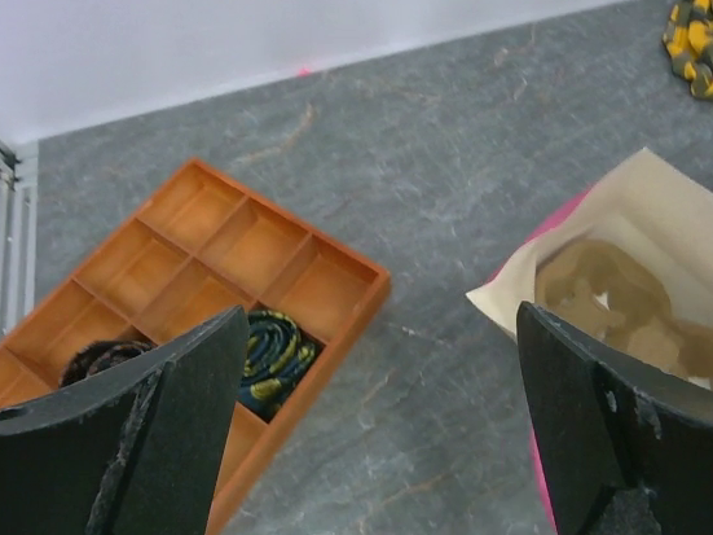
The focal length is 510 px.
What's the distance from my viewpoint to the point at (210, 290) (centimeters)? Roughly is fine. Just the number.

54

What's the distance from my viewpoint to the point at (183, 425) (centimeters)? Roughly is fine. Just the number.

11

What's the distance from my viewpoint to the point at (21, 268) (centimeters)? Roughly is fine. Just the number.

58

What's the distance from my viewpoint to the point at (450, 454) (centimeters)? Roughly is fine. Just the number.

45

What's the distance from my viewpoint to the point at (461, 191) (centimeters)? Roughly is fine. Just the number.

57

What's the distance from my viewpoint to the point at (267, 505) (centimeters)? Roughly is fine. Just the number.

44

